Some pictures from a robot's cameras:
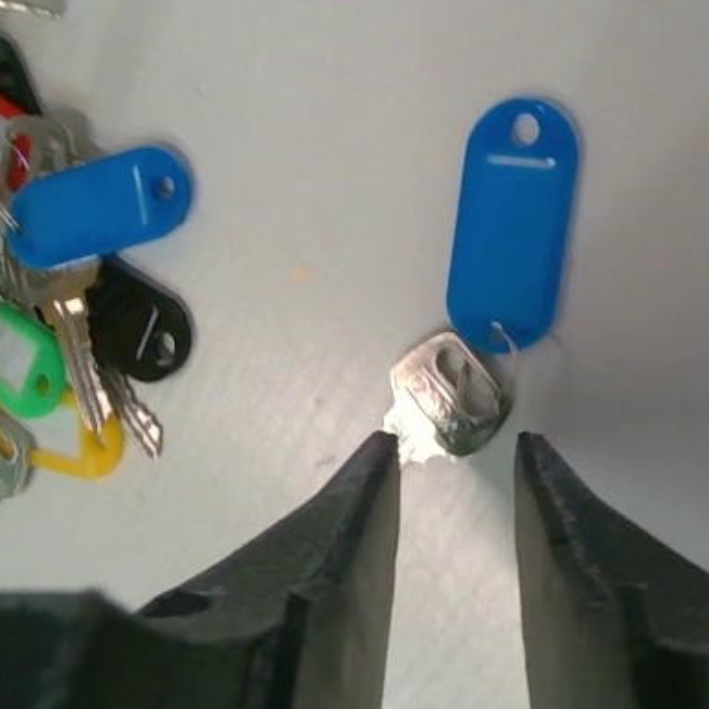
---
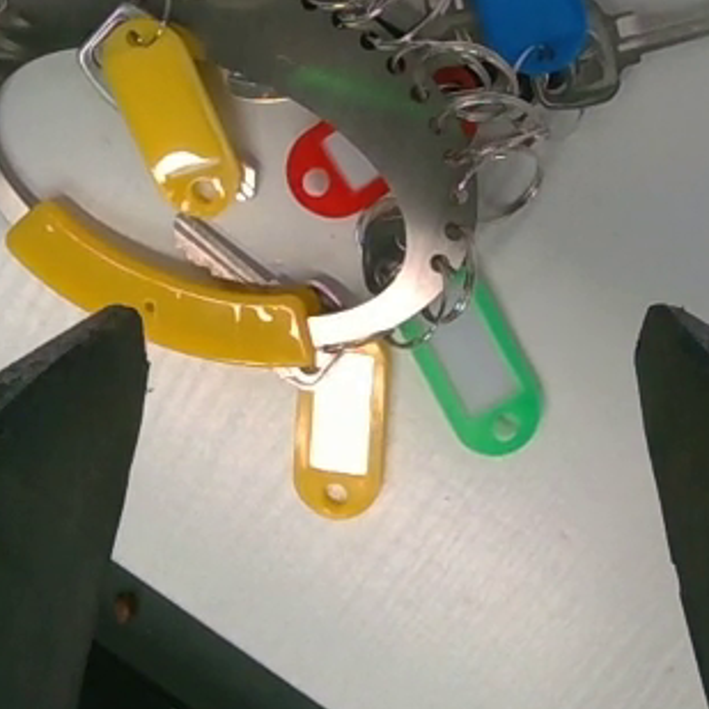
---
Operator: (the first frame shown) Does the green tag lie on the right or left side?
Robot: left
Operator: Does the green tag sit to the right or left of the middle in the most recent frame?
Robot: right
